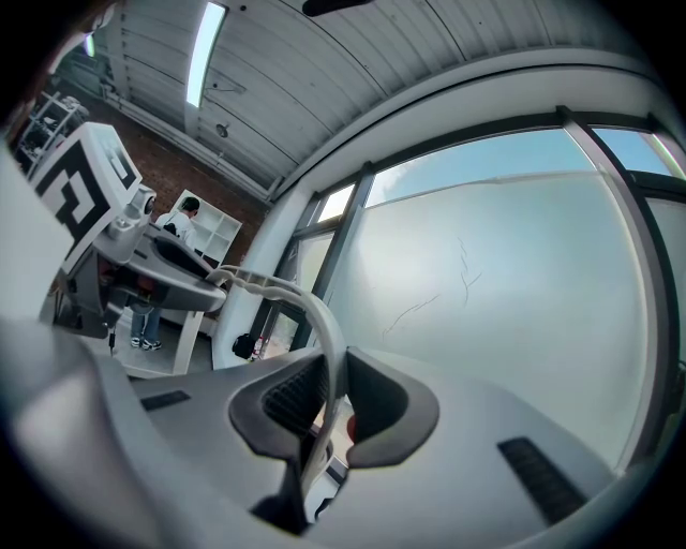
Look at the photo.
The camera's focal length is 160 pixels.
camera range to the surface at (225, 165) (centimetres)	174
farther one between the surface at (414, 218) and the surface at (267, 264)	surface at (267, 264)
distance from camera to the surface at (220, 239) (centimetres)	196
